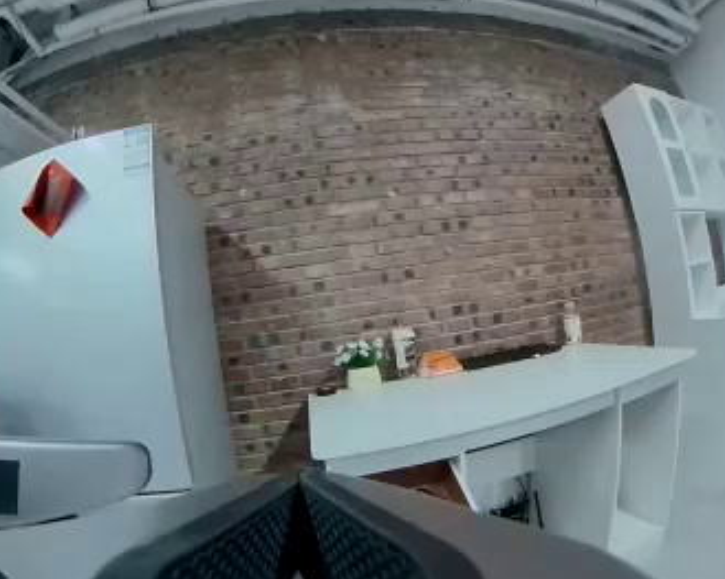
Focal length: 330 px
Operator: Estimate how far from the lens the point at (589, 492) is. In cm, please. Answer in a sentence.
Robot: The camera is separated from the point at (589, 492) by 89.2 centimetres.
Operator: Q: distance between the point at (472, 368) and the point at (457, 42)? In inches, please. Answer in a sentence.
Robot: The vector from the point at (472, 368) to the point at (457, 42) has a length of 61.5 inches.
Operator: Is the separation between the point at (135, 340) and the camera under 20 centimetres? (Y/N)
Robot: N
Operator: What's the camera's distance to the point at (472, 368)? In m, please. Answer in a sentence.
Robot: The estimated depth of the point at (472, 368) from the camera is 1.214 metres.
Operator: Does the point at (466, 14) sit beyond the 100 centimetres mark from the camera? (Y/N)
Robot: Y
